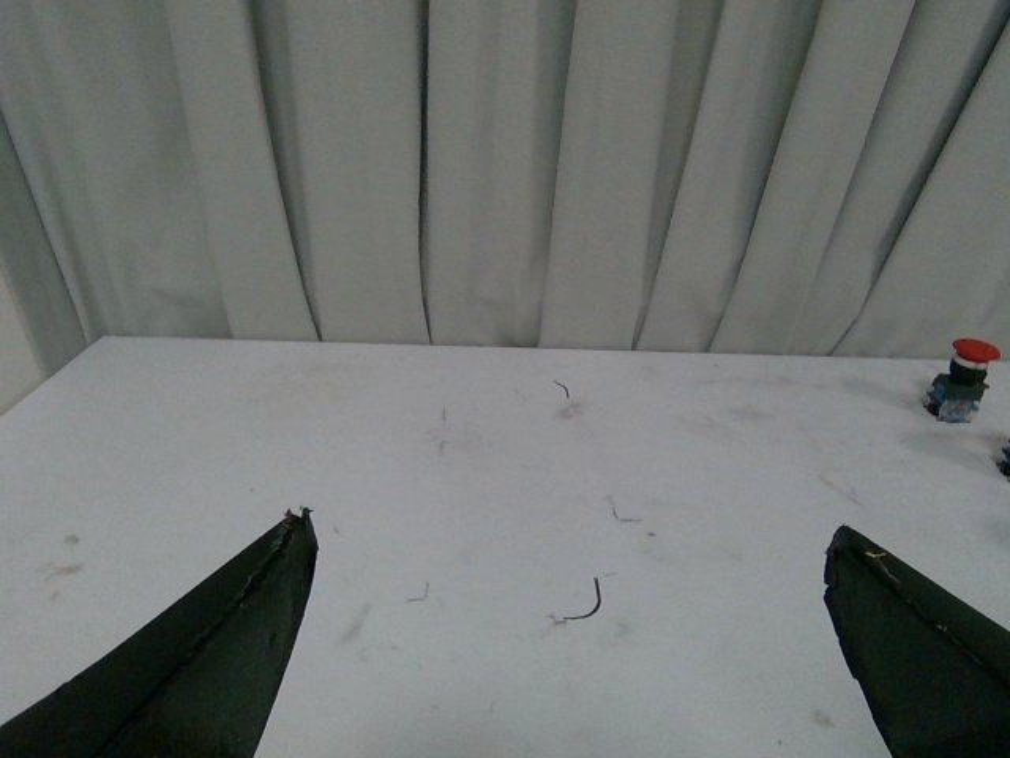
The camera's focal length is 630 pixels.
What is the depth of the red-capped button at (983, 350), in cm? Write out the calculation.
Physical size: about 3.8 cm
Opposite edges: (957, 350), (999, 350)
Size in the image = 999 - 957 = 42 px
Distance = focal length * physical size / size in the image = 630 * 3.8 / 42 = 57.0 cm
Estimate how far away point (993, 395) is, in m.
0.657
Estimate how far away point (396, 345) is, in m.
0.705
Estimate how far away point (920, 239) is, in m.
0.622
